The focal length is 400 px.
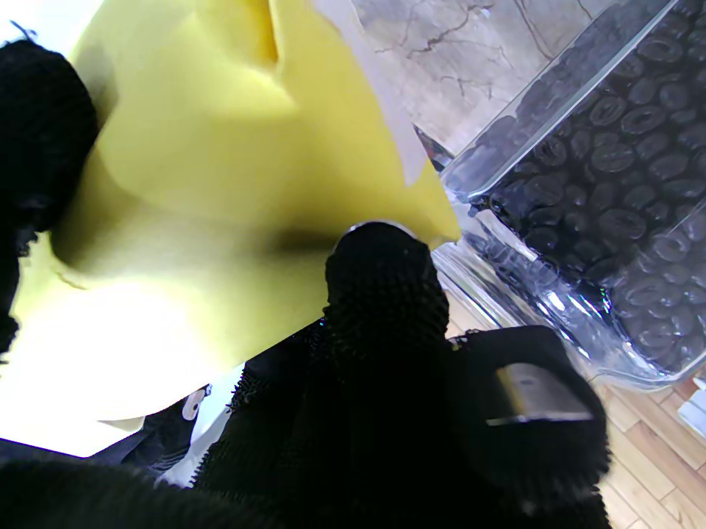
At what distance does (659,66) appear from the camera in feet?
0.413

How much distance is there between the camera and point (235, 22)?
0.067 meters

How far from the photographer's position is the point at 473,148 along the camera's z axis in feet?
0.561

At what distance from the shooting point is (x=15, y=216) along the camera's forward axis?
63 millimetres

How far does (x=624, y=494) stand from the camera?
481 millimetres

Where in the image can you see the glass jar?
[643, 184]

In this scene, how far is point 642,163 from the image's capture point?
0.398 ft

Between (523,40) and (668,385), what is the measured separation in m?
0.217

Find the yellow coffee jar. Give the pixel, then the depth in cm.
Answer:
[210,221], 8.4 cm

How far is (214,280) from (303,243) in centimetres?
2.3

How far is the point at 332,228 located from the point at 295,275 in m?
0.016

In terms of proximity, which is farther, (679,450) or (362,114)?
(679,450)

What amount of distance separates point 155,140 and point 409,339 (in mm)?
59

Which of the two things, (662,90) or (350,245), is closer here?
(350,245)

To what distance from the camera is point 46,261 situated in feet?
0.280

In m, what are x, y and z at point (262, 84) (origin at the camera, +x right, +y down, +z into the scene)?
(-0.016, -0.031, 0.071)

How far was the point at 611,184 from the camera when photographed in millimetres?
123

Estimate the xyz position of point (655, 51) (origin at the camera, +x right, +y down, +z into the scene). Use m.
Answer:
(0.093, -0.065, 0.127)

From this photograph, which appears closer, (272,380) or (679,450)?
(272,380)
